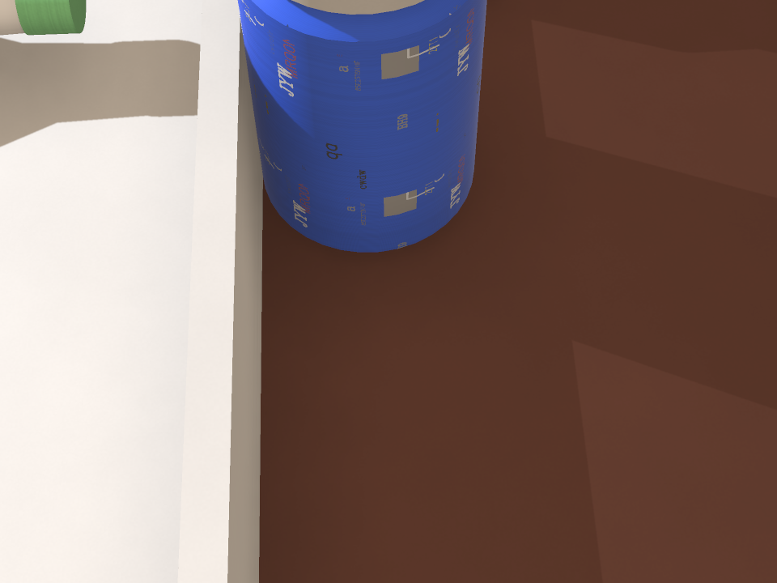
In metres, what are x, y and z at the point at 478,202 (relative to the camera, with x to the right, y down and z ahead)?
(0.029, -0.029, 0.443)

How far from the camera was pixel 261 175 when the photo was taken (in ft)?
1.445

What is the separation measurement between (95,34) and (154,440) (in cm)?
16.0

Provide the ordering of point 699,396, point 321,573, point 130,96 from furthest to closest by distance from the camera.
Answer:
point 130,96
point 699,396
point 321,573

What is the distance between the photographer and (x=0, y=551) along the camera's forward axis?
1.241 ft

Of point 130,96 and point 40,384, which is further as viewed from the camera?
point 130,96

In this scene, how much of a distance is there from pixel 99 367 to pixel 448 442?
0.349 ft

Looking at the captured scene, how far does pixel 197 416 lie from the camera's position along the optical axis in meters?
0.319

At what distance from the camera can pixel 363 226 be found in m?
0.414

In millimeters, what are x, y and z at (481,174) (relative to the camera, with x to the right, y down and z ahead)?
(31, -38, 449)

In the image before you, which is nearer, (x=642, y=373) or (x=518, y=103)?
(x=642, y=373)

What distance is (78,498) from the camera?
0.386 meters

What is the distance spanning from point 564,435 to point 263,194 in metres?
0.126

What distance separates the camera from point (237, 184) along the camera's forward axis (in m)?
0.358

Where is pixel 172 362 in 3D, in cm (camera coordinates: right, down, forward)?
(-6.4, 2.1, 40.9)

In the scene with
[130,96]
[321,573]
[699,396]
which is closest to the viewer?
[321,573]

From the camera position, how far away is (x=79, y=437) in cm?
39.6

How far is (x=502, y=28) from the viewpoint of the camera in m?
0.482

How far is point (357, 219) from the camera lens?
0.411 meters

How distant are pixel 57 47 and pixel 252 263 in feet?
0.443

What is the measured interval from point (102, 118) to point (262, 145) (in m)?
0.075

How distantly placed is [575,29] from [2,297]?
8.49 inches
